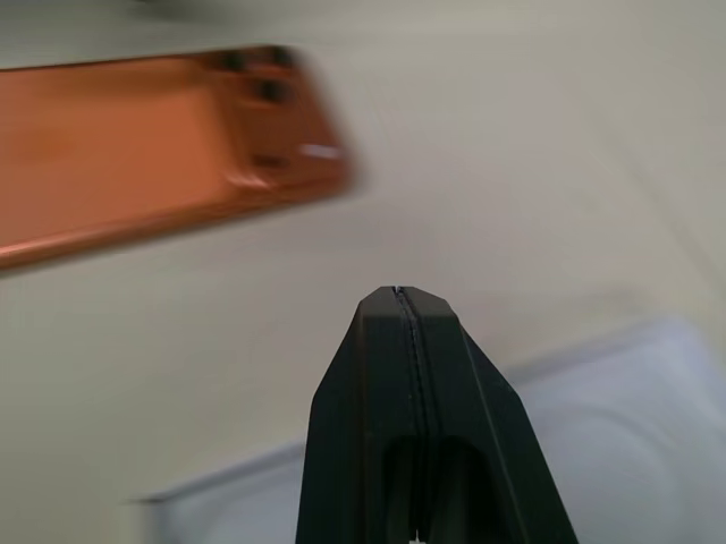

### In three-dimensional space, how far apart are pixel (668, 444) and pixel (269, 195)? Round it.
7 inches

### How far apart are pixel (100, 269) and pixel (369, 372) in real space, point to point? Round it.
5 inches

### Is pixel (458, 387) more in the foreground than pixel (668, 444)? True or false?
true

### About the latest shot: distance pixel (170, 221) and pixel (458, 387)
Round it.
6 inches

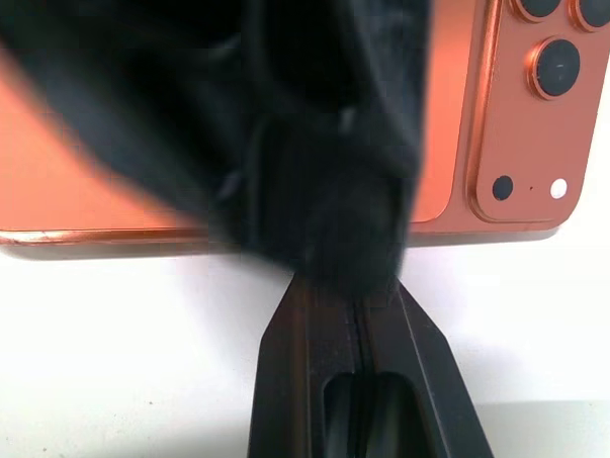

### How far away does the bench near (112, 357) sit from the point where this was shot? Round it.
4 inches

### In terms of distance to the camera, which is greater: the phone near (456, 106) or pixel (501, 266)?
pixel (501, 266)

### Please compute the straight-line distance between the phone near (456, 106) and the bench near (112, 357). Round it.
4 inches

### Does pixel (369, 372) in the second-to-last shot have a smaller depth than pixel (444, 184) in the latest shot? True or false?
true

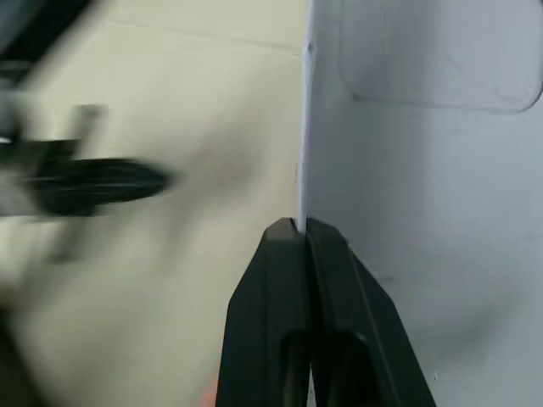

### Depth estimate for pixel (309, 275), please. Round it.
3 inches

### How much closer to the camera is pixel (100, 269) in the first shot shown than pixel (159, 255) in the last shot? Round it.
6 inches

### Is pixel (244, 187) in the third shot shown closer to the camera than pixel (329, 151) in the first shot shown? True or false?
false

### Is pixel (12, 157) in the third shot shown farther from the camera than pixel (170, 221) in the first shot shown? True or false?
true

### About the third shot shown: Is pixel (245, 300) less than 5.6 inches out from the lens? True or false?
true

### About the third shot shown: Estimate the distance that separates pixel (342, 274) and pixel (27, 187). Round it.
9 inches

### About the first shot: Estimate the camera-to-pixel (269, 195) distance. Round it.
7 inches

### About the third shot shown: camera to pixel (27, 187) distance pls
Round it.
9 inches

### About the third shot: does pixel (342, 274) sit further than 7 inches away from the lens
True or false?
false

